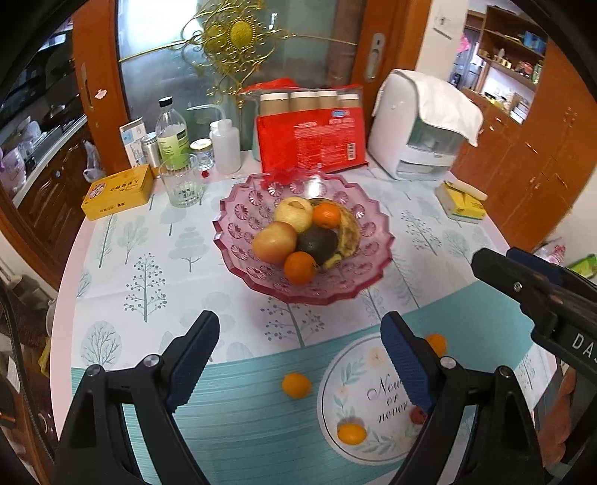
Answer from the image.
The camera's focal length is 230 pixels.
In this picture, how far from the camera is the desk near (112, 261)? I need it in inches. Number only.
13

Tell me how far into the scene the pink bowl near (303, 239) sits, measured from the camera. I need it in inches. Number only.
13

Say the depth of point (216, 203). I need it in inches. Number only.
17

